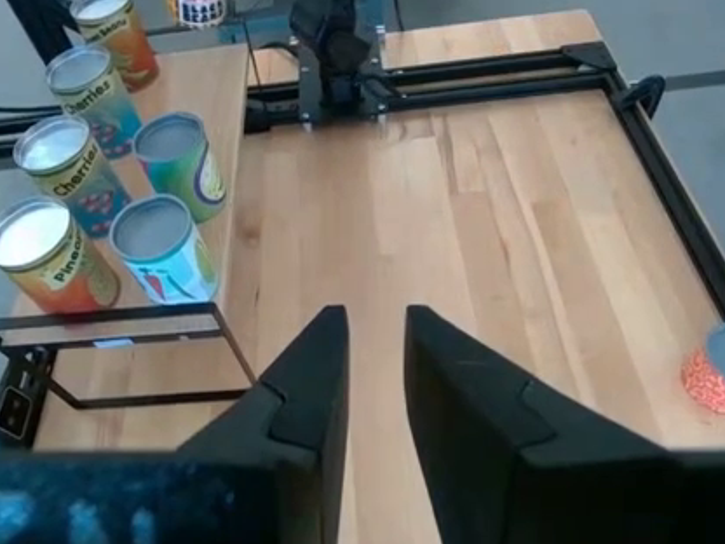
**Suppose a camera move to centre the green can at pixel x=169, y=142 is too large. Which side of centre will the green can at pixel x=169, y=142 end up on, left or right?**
right

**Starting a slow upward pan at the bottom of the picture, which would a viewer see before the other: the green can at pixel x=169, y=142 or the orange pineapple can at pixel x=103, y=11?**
the green can

